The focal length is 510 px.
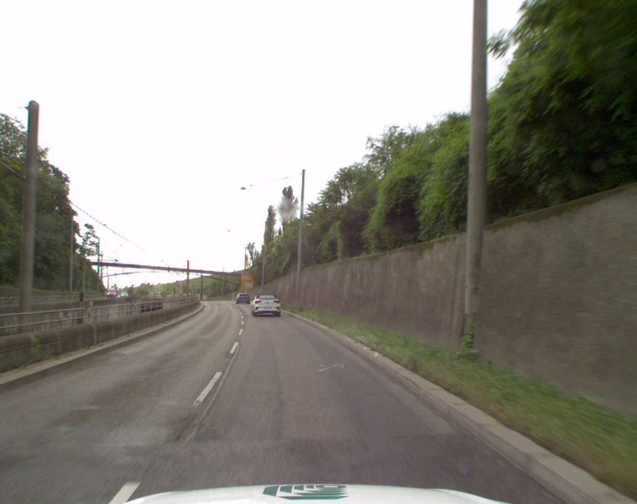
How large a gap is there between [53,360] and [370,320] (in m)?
11.3

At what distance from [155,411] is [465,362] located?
17.2ft

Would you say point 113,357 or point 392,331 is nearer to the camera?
point 113,357

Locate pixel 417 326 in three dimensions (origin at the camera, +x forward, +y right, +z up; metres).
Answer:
(13.04, 2.51, -1.93)

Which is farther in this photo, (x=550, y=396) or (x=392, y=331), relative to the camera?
(x=392, y=331)

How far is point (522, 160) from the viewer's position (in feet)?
36.3

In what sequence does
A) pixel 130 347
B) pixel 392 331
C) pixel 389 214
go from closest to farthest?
pixel 130 347 → pixel 392 331 → pixel 389 214

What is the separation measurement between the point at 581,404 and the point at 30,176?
1122 centimetres

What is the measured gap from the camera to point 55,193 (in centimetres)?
7732

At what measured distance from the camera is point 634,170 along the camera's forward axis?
9394 mm

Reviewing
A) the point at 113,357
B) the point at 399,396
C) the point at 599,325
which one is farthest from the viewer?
the point at 113,357

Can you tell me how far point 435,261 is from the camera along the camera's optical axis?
12.3 metres

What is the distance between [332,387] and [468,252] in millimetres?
4045

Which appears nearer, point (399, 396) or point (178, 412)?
point (178, 412)

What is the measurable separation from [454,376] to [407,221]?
1347cm

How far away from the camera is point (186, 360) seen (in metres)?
11.3

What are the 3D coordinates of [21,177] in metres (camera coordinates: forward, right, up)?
(10.97, -6.50, 1.58)

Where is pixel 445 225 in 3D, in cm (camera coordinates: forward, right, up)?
(1507, 369, 72)

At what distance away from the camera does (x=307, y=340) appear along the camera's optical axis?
52.2 ft

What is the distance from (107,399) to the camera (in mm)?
7080

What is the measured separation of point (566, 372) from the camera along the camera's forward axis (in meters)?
6.37

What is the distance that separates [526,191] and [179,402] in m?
9.07

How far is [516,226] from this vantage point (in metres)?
8.37
